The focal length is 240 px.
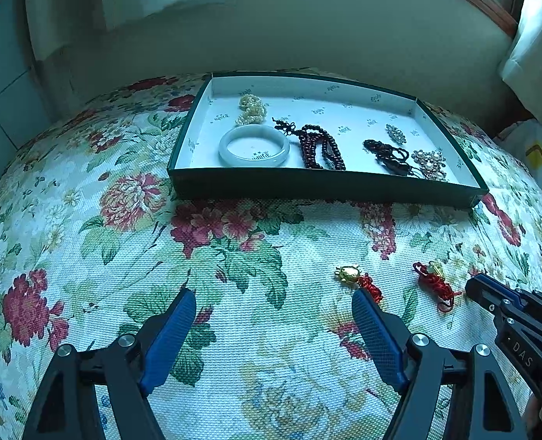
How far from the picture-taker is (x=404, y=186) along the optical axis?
0.186 meters

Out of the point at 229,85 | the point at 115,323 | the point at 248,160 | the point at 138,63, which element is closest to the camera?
the point at 115,323

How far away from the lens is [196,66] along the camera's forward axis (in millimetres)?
430

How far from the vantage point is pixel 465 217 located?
0.677ft

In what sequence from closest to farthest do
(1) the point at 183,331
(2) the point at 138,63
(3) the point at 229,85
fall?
(1) the point at 183,331
(3) the point at 229,85
(2) the point at 138,63

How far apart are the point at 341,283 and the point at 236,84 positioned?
294 mm

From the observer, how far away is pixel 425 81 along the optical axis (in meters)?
0.464

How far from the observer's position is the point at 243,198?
7.75 inches

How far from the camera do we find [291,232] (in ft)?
0.593

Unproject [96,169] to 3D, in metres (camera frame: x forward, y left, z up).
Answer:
(0.215, 0.197, 0.059)

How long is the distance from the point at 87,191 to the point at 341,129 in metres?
0.298

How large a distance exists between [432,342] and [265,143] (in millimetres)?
225

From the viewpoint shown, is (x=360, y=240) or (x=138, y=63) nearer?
(x=360, y=240)

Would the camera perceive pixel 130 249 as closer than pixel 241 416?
No

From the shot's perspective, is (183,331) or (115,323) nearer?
(183,331)

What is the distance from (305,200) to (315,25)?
0.450 m

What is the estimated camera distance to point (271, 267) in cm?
16.3

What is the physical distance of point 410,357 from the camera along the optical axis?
0.063 metres

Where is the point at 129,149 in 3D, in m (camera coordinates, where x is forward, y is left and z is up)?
(0.233, 0.162, 0.082)

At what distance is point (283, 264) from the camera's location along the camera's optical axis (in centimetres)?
16.5

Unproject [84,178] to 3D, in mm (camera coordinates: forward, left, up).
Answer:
(207, 210, 49)

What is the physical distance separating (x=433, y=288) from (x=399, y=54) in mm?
567

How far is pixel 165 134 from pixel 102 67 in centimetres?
42.3
